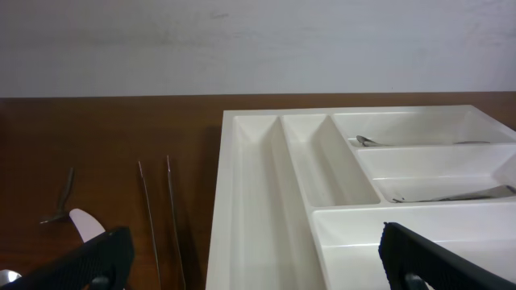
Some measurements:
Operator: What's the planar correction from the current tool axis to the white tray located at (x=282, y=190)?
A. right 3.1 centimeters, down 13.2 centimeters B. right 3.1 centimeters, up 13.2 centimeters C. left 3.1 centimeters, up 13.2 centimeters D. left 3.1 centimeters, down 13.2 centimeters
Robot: A
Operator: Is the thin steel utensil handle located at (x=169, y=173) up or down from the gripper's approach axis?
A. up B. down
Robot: B
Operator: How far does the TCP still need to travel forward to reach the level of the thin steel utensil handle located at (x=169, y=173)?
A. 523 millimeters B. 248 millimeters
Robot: B
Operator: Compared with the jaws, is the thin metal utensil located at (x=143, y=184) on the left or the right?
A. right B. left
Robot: B
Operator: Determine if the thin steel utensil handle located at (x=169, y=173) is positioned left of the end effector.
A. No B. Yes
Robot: B
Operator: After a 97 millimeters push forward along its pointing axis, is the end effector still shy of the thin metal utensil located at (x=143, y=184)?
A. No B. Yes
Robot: B
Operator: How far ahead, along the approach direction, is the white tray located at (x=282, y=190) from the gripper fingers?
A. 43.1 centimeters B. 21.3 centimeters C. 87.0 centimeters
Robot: B
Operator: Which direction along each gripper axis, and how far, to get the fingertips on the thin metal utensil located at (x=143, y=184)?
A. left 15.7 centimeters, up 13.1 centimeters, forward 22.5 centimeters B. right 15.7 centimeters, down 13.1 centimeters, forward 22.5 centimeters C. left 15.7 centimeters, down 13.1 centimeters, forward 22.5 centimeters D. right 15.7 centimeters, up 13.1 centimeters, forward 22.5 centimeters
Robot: C
